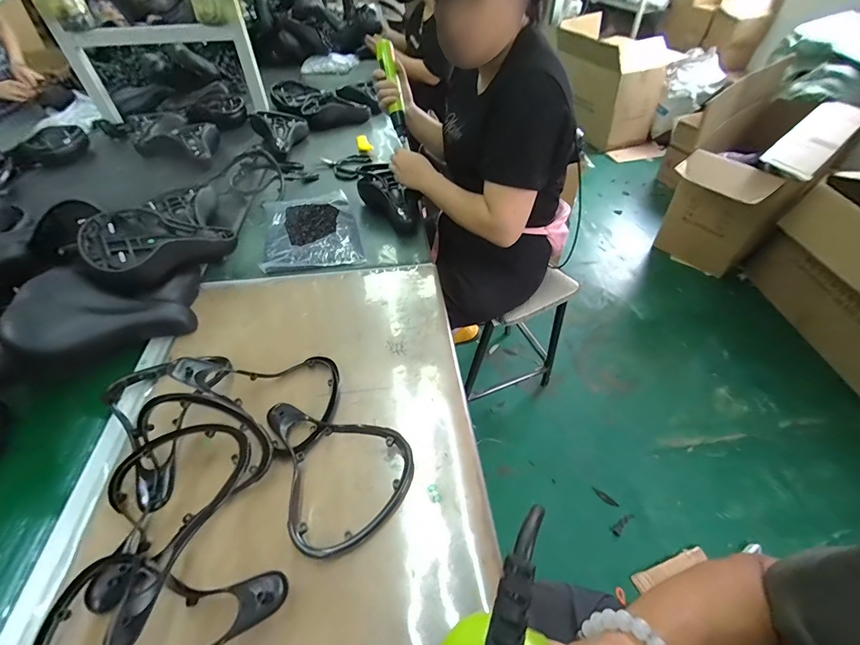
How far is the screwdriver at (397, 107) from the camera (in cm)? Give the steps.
Opposite edges: (382, 38), (403, 146)
Real size parallel to the image plane ≈ 26.6 cm
Size in pixels = sqrt((403 - 382)^2 + (146 - 38)^2) = 110 px
Focal length ≈ 380 px
Distance = focal length * real size / size in pixels = 380 * 26.6 / 110 = 91.9 cm
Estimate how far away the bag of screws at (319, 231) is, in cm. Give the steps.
Opposite edges: (262, 258), (365, 258)
Real size parallel to the image plane ≈ 24.9 cm
Size in pixels = 365 - 262 = 103 px
Distance = focal length * real size / size in pixels = 380 * 24.9 / 103 = 91.9 cm
